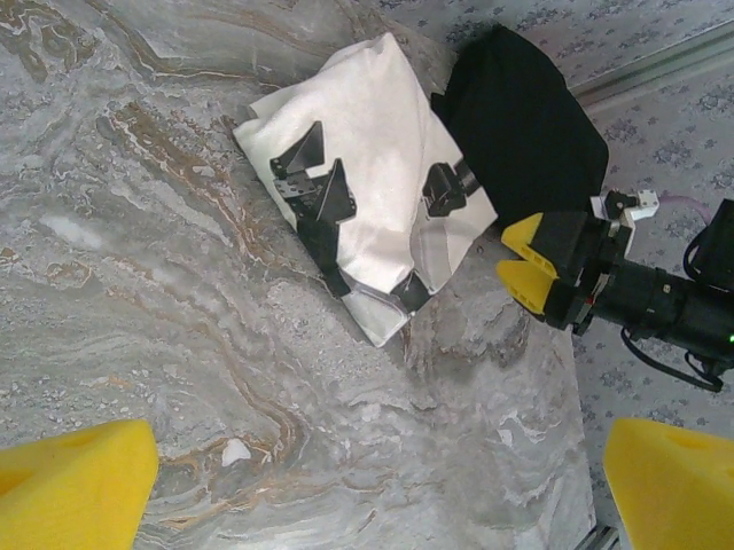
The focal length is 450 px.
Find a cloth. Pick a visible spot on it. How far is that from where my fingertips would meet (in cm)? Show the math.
Where the fingertips would meet: pixel (378, 444), depth ≈ 9.3 cm
Cloth: pixel (348, 148), depth ≈ 36.5 cm
Forward = object depth − fingertip depth = 36.5 − 9.3 = 27.2 cm
Right of the fingertips ≈ -2.1 cm
Down from the fingertips ≈ -13.8 cm
Distance = √(forward² + right² + down²) = √(27.2² + (-2.1)² + (-13.8)²) = 30.6 cm
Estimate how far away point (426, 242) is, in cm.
43.3
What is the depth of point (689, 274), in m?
0.35
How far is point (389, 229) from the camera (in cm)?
40.1
